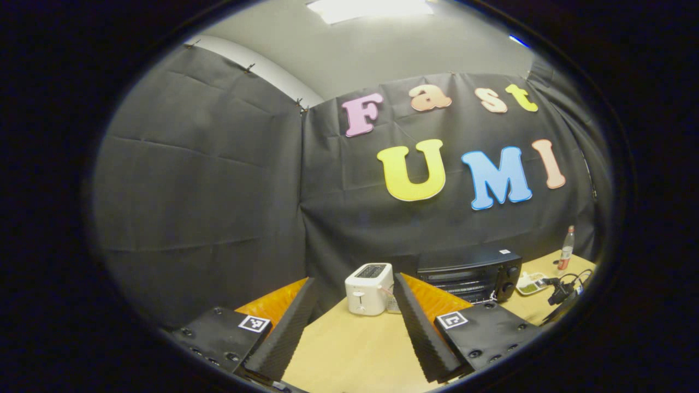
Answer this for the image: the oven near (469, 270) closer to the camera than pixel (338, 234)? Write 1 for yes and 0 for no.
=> 1
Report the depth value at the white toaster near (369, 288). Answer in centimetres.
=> 50.5 cm
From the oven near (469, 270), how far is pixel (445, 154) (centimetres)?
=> 64.8 cm
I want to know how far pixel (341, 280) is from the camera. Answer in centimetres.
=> 95.1 cm
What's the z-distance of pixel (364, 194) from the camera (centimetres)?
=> 92.7 cm
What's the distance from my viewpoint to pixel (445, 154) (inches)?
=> 30.5 in
